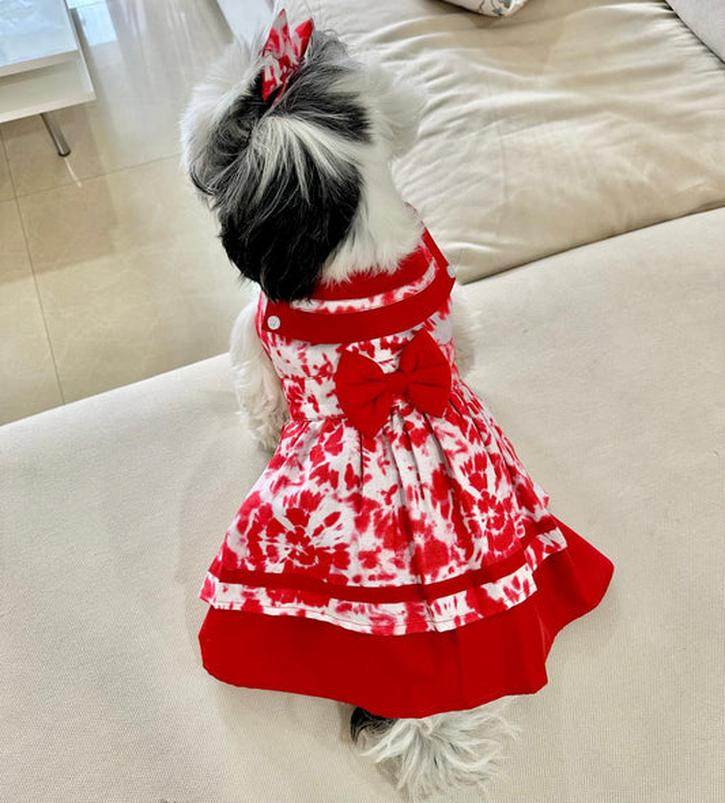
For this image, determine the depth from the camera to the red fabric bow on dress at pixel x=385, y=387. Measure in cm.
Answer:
83 cm
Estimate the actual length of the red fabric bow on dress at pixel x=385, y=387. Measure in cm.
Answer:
9 cm
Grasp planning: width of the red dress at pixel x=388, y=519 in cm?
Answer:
34 cm
